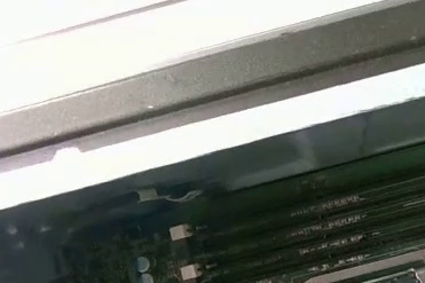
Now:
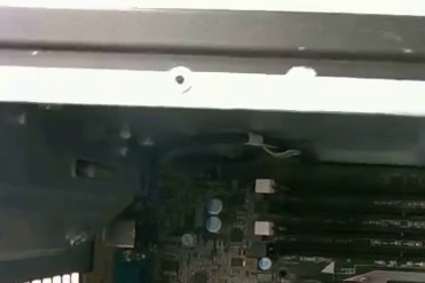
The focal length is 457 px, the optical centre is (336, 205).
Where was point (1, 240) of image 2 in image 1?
out of view
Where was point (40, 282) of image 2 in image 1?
out of view
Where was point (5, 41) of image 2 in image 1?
out of view
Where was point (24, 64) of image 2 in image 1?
out of view
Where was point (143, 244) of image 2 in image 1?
out of view
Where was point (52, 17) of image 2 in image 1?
out of view
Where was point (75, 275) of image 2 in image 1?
out of view
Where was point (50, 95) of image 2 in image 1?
out of view
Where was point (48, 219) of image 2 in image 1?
out of view
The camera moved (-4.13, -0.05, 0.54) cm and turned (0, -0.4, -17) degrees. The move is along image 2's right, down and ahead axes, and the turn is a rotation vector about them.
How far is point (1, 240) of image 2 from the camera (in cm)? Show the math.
In image 1: out of view, so can't triangulate
Depth ~ 12.9 cm
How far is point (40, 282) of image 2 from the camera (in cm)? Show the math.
In image 1: out of view, so can't triangulate
Depth ~ 17.2 cm
